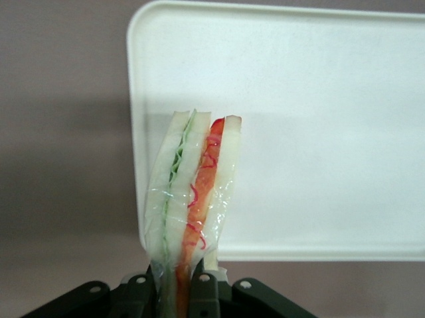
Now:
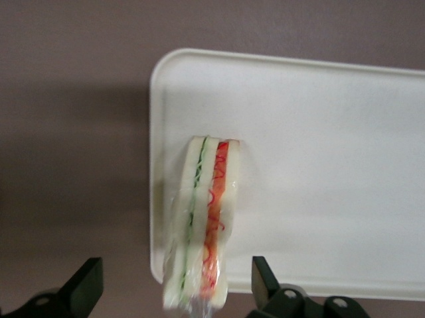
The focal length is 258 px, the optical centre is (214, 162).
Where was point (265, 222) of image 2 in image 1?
[255, 185]
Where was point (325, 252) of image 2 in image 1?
[318, 215]
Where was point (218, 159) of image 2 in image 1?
moved
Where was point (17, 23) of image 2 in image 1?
out of view
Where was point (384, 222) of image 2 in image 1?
[376, 180]
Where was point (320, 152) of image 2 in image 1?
[306, 107]
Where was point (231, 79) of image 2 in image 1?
[209, 32]
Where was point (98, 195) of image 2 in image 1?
[81, 164]
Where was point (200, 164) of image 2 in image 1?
moved
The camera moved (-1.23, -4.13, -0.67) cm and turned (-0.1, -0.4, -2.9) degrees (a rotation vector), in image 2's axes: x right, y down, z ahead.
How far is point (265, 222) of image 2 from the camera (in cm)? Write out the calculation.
Match in image 1: (255, 185)
Lens distortion: small
With the camera's turn undone = (255, 185) rotated by (0.1, 0.4, 2.9) degrees = (256, 187)
Shift in y = 187 - 222 = -35 px
Pixels from centre = 187 - 162 = 25 px
Depth = (focal length × move down - pixels from centre × move ahead) / shift = (258 × (-4.13) - 25 × (-0.67)) / (-35) = (-1065.54 - (-16.75)) / (-35) = -1048.79 / (-35) = 30.0 cm
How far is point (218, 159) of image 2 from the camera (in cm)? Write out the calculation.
Match in image 1: it moved, so can't triangulate
Estimated depth ≈ 24.0 cm
